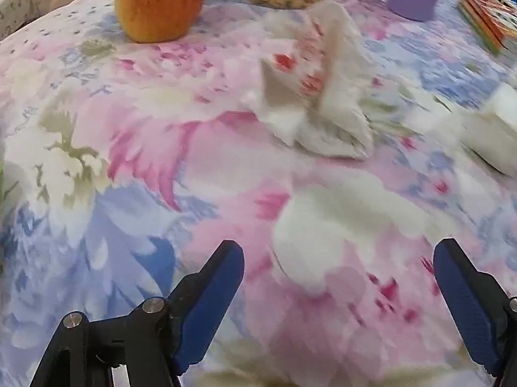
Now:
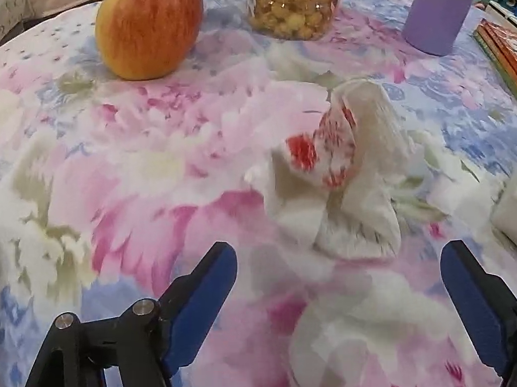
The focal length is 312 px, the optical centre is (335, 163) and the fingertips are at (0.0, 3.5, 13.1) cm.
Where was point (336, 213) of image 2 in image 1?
[316, 119]
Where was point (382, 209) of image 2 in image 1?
[351, 107]
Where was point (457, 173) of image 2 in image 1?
[430, 104]
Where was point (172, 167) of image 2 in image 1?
[181, 97]
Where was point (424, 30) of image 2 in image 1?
out of view
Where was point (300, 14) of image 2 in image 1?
out of view
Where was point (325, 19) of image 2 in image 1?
out of view
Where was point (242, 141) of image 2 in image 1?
[241, 79]
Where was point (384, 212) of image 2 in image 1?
[354, 110]
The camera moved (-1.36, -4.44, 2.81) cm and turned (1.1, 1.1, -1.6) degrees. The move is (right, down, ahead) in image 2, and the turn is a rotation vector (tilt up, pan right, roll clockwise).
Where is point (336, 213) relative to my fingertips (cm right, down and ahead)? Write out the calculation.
Match in image 1: (316, 119)
Lens distortion: small
Without the rotation = (316, 119) rotated by (-1.1, -1.1, 1.6) degrees = (311, 124)
Parallax in y = 124 - 213 = -89 px
Pixels from centre = 124 - 163 = -39 px
Depth = (focal length · move down - pixels from centre · move ahead) / parallax = (312 · (-4.44) - (-39) · 2.81) / (-89) = (-1385.28 - (-109.59)) / (-89) = -1275.69 / (-89) = 14.3 cm
Right of the camera = (x - centre x) · depth / focal length = (336 - 335) · 14.3 / 312 = 0.0 cm
Down from the camera = (y - centre y) · depth / focal length = (213 - 163) · 14.3 / 312 = 2.3 cm
From the fingertips = (right, down, depth) - fingertips = (0.0, 2.3, 14.3) - (0.0, 3.5, 13.1) = (0.0, -1.2, 1.2) cm
If I closed now, would that point be between the fingertips? no
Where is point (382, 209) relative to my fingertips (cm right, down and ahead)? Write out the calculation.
Match in image 1: (351, 107)
Lens distortion: small
Without the rotation = (351, 107) rotated by (-1.1, -1.1, 1.6) degrees = (346, 114)
Parallax in y = 114 - 209 = -95 px
Pixels from centre = 114 - 163 = -49 px
Depth = (focal length · move down - pixels from centre · move ahead) / parallax = (312 · (-4.44) - (-49) · 2.81) / (-95) = (-1385.28 - (-137.69)) / (-95) = -1247.59 / (-95) = 13.1 cm
Right of the camera = (x - centre x) · depth / focal length = (382 - 335) · 13.1 / 312 = 2.0 cm
Down from the camera = (y - centre y) · depth / focal length = (209 - 163) · 13.1 / 312 = 1.9 cm
From the fingertips = (right, down, depth) - fingertips = (2.0, 1.9, 13.1) - (0.0, 3.5, 13.1) = (2.0, -1.6, 0.0) cm
If I closed now, would that point be between the fingertips? maybe
